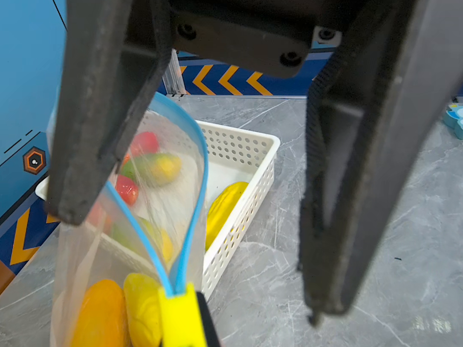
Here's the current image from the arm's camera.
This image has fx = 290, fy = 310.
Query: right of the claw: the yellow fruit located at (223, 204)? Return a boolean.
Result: True
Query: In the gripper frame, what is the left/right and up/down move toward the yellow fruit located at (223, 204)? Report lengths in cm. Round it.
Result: Right by 5 centimeters, then down by 17 centimeters.
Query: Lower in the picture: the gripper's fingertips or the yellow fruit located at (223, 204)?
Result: The gripper's fingertips.
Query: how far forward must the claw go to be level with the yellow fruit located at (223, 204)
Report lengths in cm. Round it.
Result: Roughly 27 centimeters.
